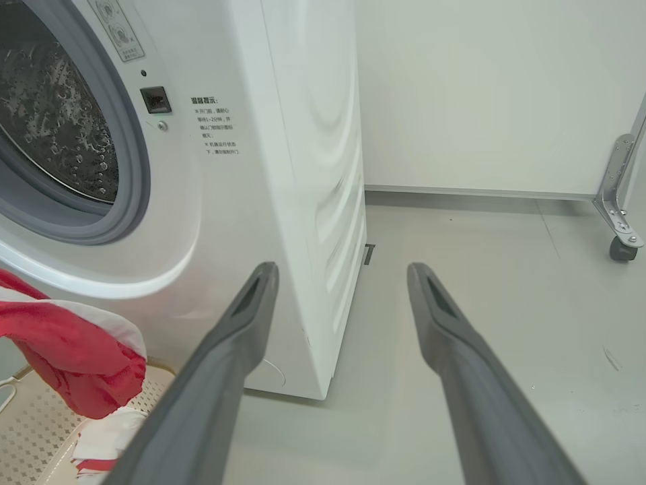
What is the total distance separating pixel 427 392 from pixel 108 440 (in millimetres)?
493

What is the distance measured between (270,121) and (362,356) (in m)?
0.448

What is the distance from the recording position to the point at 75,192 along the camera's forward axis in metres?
0.474

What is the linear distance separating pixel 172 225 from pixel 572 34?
81.4 cm

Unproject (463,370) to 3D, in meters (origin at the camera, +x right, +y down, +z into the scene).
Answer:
(0.030, 0.028, 0.069)

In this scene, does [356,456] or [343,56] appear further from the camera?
[343,56]

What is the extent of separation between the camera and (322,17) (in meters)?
0.404

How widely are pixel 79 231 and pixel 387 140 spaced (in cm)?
70.4

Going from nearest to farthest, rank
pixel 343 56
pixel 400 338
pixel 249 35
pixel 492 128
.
pixel 249 35, pixel 343 56, pixel 400 338, pixel 492 128

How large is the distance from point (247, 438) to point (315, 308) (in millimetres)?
248

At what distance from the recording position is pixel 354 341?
2.031ft

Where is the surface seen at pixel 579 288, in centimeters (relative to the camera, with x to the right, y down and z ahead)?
(52.0, 9.3, 65.0)

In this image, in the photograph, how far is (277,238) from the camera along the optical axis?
0.318m

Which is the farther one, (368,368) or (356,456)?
(368,368)

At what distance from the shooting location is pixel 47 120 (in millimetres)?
459

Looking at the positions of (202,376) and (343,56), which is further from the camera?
(343,56)

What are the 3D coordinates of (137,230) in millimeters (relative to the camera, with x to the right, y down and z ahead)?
(-217, -13, 387)

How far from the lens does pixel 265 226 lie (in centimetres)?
31.3

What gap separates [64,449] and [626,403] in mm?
873

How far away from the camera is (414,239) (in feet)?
2.854

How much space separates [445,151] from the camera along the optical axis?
0.847 m

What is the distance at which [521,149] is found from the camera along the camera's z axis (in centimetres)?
79.2

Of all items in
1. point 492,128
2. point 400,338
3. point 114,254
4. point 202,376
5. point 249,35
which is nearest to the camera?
point 202,376
